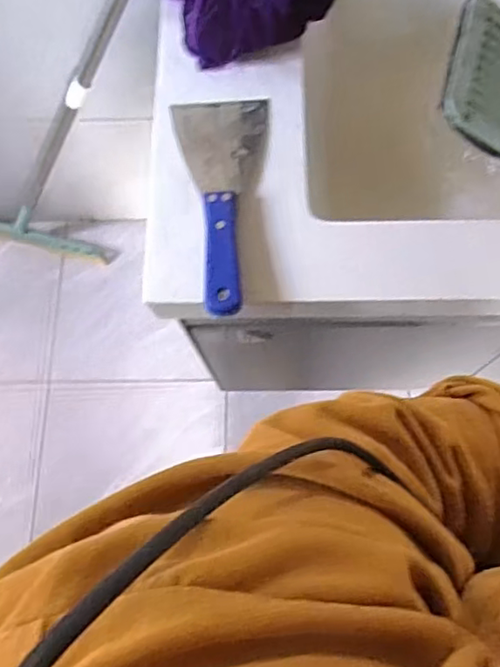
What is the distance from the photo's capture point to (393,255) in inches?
22.40

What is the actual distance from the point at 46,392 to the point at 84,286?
0.252 m

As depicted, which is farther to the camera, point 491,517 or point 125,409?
point 125,409

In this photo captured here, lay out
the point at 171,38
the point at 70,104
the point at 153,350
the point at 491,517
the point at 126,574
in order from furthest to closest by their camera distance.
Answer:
the point at 153,350 → the point at 70,104 → the point at 171,38 → the point at 491,517 → the point at 126,574

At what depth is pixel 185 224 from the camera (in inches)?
22.05

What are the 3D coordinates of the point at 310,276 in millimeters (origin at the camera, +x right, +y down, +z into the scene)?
(57, -54, 573)

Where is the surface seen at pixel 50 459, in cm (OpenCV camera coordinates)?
(-44.1, 27.8, 136.7)

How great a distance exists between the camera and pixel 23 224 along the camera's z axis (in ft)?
4.580

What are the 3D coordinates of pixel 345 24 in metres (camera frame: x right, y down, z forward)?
(0.105, -0.339, 0.648)

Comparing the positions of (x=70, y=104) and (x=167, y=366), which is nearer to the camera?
(x=70, y=104)

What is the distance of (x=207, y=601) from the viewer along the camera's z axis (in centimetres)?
13.8

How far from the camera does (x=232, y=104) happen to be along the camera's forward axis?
1.959 ft

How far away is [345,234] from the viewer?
56.8cm

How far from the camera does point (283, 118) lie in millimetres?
585

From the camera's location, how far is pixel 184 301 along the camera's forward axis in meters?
0.536

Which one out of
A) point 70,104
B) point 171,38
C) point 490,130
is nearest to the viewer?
point 490,130

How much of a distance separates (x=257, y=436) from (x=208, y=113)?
0.421 m

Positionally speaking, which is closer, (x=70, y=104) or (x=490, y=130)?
(x=490, y=130)

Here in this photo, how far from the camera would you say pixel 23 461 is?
53.93 inches

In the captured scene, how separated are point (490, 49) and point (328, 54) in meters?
0.187

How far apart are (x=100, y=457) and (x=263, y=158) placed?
969 mm

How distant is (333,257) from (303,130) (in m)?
0.128

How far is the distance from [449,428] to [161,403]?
111.7 cm
